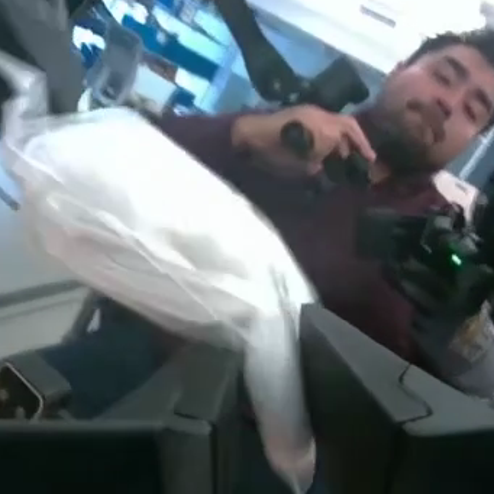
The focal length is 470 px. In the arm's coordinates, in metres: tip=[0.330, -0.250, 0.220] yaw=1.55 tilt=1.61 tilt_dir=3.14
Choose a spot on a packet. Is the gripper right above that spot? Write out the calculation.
Packet: at (160, 248)
Spot straight below the gripper: below the picture
Error right in the picture ≈ -0.032 m
Error up in the picture ≈ -0.012 m (measured in the arm's xy plane; from this camera angle, the point appears above the landing spot)
Picture right, in the arm's axes = (cos(yaw), sin(yaw)) = (cos(1.55), sin(1.55)) = (0.021, 1.000)
Picture up, in the arm's axes = (-sin(yaw), cos(yaw)) = (-1.000, 0.021)
Move = error right * picture right + error up * picture up = -0.032 * (0.021, 1.000) + (-0.012) * (-1.000, 0.021) = (0.011, -0.032) m
Target = tip + move = (0.330, -0.250) + (0.011, -0.032) = (0.341, -0.282) m
Length of the move = sqrt(0.011^2 + (-0.032)^2) = 0.034 m
Lined up (within 0.02 m)? 0.034 >= 0.02, so no
